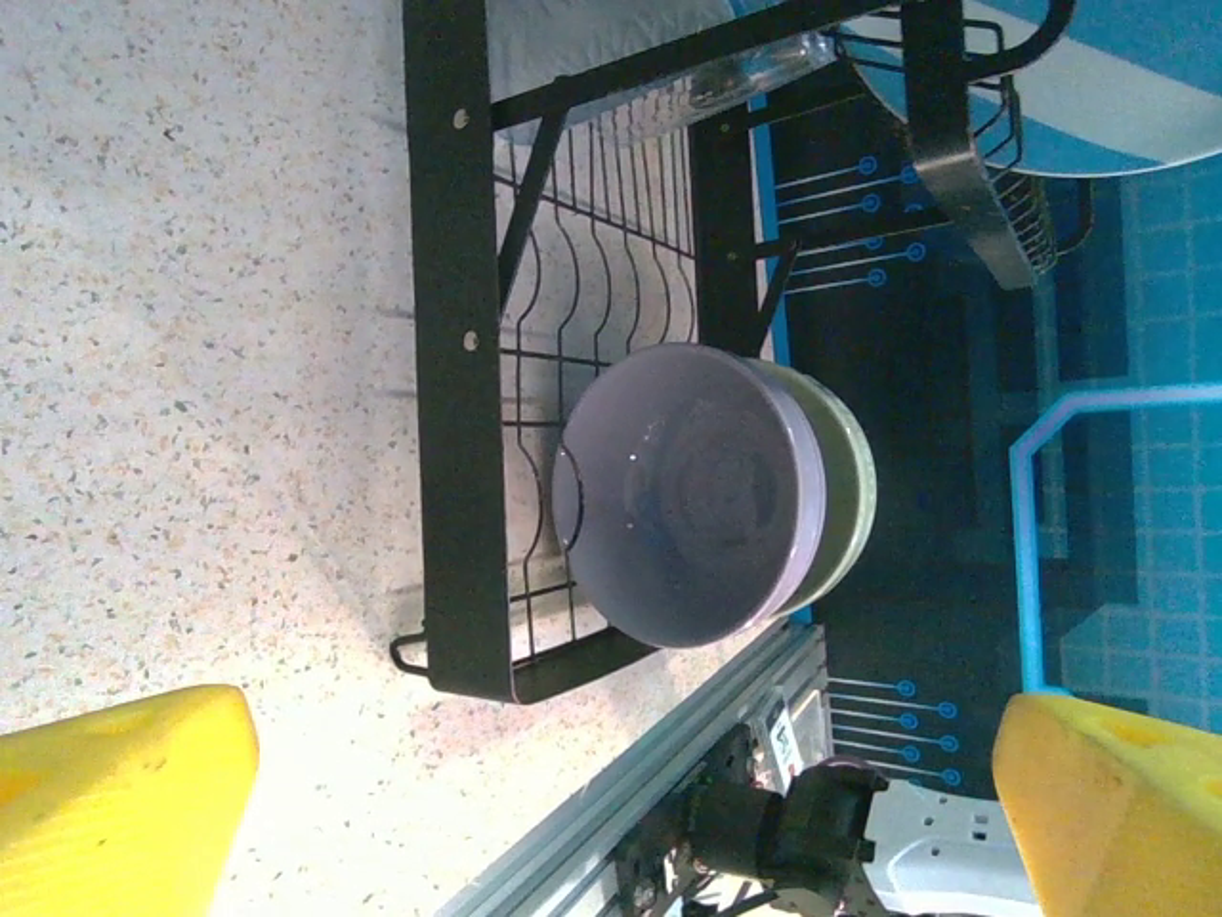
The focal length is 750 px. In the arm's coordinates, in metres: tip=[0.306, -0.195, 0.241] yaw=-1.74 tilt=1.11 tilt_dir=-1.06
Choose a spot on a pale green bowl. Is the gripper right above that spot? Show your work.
Pale green bowl: at (841, 478)
Where the gripper would land: left of the picture
Gap right in the picture ≈ 0.314 m
Gap up in the picture ≈ 0.061 m
Picture right, in the arm's axes = (cos(yaw), sin(yaw)) = (cos(-1.74), sin(-1.74)) = (-0.168, -0.986)
Picture up, in the arm's axes = (-sin(yaw), cos(yaw)) = (0.986, -0.168)
Move = gap right × picture right + gap up × picture up = 0.314 × (-0.168, -0.986) + 0.061 × (0.986, -0.168) = (0.007, -0.320) m
Target = tip + move = (0.306, -0.195) + (0.007, -0.320) = (0.313, -0.515) m
Length of the move = √(0.007² + (-0.320)²) = 0.320 m
Lined up (within 0.02 m)? 0.320 ≥ 0.02, so no
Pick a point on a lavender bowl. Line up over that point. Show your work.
Lavender bowl: at (678, 493)
Where the gripper would land: left of the picture
Gap right in the picture ≈ 0.297 m
Gap up in the picture ≈ 0.055 m
Picture right, in the arm's axes = (cos(yaw), sin(yaw)) = (cos(-1.74), sin(-1.74)) = (-0.168, -0.986)
Picture up, in the arm's axes = (-sin(yaw), cos(yaw)) = (0.986, -0.168)
Move = gap right × picture right + gap up × picture up = 0.297 × (-0.168, -0.986) + 0.055 × (0.986, -0.168) = (0.004, -0.302) m
Target = tip + move = (0.306, -0.195) + (0.004, -0.302) = (0.310, -0.497) m
Length of the move = √(0.004² + (-0.302)²) = 0.302 m
Lined up before the move (within 0.02 m)? 0.302 ≥ 0.02, so no
